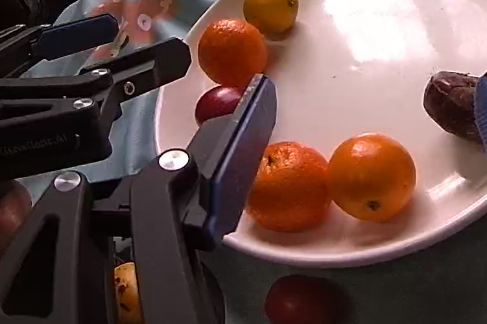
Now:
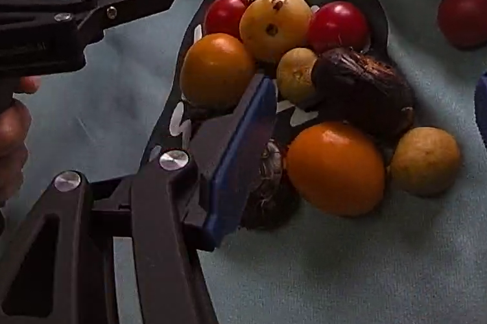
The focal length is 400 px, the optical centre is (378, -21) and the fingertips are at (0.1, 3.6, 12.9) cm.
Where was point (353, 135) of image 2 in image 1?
out of view
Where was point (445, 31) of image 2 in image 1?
[274, 323]
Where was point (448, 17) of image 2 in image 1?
[275, 312]
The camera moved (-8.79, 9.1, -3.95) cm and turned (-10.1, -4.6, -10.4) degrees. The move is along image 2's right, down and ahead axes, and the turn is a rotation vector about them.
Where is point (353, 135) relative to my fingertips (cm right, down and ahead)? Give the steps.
Match in image 1: out of view, so can't triangulate
Depth: about 14.2 cm
Right of the camera: about -1.0 cm
Down from the camera: about 5.8 cm
Offset = (right, down, depth) - fingertips = (-1.0, 5.8, 14.2) - (0.1, 3.6, 12.9) = (-1.1, 2.2, 1.3) cm
Between the fingers? no
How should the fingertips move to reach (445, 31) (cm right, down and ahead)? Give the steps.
Match in image 1: (274, 323)
Lens distortion: too large to triangulate
Depth: about 18.5 cm
Right of the camera = (x - centre x) * depth / focal length = (445 - 378) * 18.5 / 400 = 3.1 cm
Down from the camera = (y - centre y) * depth / focal length = (31 - (-21)) * 18.5 / 400 = 2.4 cm
Offset = (right, down, depth) - fingertips = (3.1, 2.4, 18.5) - (0.1, 3.6, 12.9) = (3.0, -1.2, 5.6) cm
Between the fingers? no
